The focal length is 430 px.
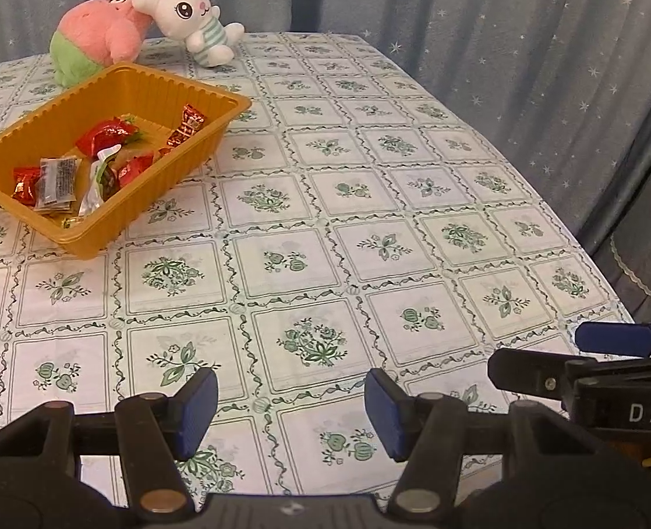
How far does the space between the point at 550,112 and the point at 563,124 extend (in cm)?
5.9

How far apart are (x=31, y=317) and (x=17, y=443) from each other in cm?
29.7

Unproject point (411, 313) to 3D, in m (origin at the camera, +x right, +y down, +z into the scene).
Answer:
(0.076, 0.043, 0.374)

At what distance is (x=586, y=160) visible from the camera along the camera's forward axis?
117.5 cm

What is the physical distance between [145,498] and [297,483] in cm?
23.0

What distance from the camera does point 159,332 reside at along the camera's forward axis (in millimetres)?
320

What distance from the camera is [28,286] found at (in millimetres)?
321

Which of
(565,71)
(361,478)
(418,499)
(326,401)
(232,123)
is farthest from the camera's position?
(565,71)

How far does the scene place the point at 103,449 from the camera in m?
0.082

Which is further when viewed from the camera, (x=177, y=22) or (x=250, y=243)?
(x=177, y=22)

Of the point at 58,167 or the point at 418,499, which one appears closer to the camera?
the point at 418,499

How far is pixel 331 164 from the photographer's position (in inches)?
19.89

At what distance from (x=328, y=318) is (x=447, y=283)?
0.416 feet

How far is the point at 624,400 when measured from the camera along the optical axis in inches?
4.52

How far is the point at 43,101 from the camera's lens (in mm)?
528

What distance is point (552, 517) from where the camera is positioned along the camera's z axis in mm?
51

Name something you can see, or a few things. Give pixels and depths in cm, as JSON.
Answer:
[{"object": "pink plush", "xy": [104, 25], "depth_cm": 49.7}, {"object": "tablecloth", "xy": [360, 228], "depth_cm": 43.8}, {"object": "orange tray", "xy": [163, 83], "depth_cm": 47.5}, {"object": "white bunny plush", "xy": [191, 16], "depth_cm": 57.0}, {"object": "snacks", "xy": [99, 164], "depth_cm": 40.2}]

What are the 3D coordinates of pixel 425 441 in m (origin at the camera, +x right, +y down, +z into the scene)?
(0.020, 0.035, 0.079)
